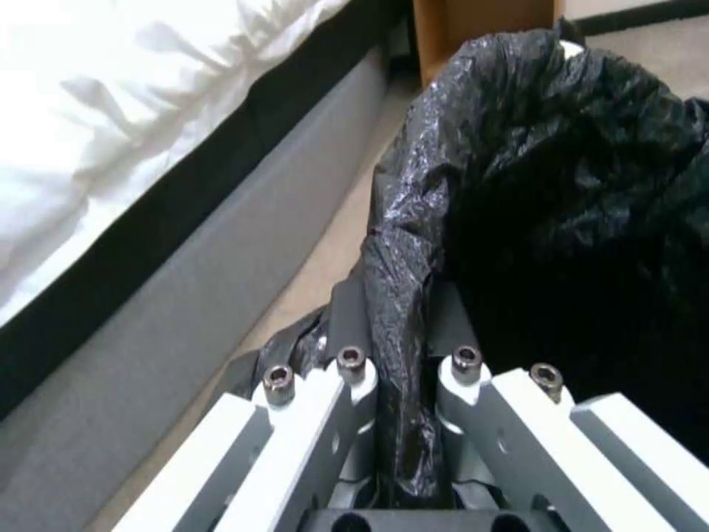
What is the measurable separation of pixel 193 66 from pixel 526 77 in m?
0.49

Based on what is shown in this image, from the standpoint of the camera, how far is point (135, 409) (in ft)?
1.72

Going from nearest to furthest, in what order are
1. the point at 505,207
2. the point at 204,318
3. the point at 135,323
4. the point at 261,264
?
the point at 505,207, the point at 135,323, the point at 204,318, the point at 261,264

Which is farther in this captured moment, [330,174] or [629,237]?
[330,174]

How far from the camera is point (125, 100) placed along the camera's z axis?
16.53 inches

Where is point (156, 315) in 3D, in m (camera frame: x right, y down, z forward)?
(-0.294, 0.051, 0.529)

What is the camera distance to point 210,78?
0.52m

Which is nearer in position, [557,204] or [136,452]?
[557,204]

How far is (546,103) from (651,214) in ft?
0.23

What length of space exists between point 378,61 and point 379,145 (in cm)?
27.2

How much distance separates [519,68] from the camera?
0.13 metres

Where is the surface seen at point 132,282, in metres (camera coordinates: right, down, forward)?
(-0.307, 0.014, 0.491)

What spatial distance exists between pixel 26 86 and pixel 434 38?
115.6 cm

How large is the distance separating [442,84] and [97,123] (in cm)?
41.8

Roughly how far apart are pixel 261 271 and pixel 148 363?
0.23m

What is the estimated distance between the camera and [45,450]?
1.437 ft

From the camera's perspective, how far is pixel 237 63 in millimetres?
565

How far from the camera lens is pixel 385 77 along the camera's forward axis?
52.59 inches

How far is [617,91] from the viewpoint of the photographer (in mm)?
148

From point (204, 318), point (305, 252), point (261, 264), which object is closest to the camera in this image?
point (204, 318)

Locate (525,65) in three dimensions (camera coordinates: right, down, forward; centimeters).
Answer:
(6.3, -5.7, 13.4)

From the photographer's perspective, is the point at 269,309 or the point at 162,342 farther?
the point at 269,309

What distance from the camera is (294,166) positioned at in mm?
754
